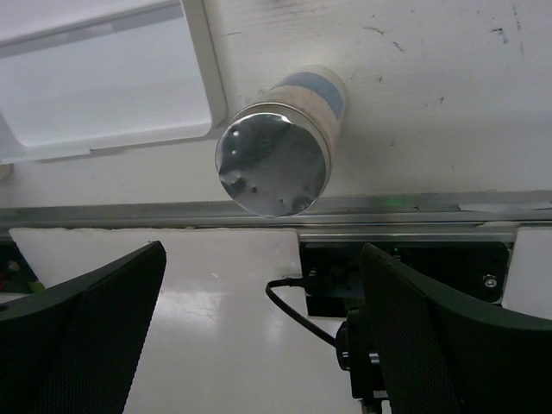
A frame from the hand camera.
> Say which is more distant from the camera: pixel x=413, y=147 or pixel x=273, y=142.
pixel x=413, y=147
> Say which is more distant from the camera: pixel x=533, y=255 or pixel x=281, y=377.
pixel x=281, y=377
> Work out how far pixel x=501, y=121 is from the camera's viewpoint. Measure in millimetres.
264 mm
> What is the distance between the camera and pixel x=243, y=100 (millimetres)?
304 mm
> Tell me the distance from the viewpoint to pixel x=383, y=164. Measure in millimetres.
304 mm
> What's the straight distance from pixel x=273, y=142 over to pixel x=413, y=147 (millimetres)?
181 mm
